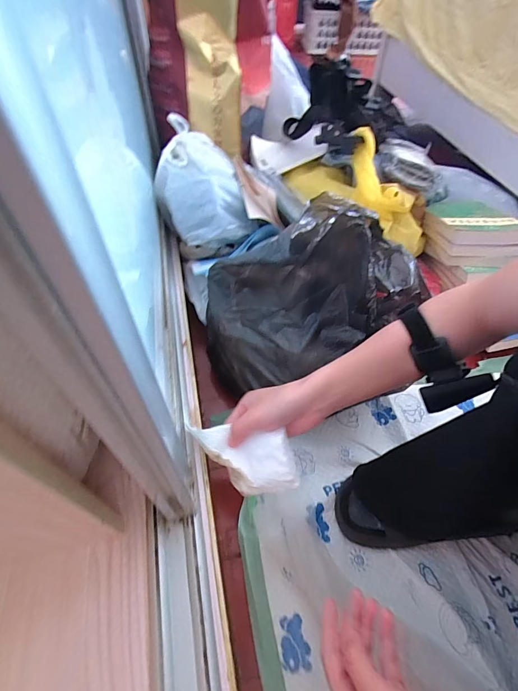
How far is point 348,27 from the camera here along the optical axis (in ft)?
6.68

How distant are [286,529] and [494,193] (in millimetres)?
916

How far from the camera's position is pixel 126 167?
0.62m

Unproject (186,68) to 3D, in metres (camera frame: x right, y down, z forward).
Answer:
(-0.131, -0.503, 0.636)

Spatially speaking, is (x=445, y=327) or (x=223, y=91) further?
(x=223, y=91)

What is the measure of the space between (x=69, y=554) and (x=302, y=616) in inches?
10.95

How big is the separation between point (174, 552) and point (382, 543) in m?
0.27

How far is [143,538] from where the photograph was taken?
0.39m

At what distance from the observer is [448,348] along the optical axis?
0.34 m

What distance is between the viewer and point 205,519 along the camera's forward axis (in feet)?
1.31

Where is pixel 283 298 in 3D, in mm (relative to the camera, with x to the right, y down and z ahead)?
(36, -67, 503)

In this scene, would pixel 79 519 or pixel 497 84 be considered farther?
pixel 497 84

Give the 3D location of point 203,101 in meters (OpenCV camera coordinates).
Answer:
(-0.105, -0.463, 0.665)

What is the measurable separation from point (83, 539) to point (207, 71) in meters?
0.76

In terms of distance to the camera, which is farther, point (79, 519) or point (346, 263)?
point (346, 263)

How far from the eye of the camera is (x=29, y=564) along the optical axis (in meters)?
0.37

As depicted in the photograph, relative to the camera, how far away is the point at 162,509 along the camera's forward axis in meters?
0.40

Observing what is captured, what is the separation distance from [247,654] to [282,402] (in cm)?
29.7

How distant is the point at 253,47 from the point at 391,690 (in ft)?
2.95

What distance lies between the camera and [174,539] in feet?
1.26

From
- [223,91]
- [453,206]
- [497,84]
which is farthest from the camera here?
[497,84]

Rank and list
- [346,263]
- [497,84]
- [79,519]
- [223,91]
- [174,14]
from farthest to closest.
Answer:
[497,84]
[223,91]
[174,14]
[346,263]
[79,519]

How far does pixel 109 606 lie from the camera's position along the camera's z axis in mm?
356
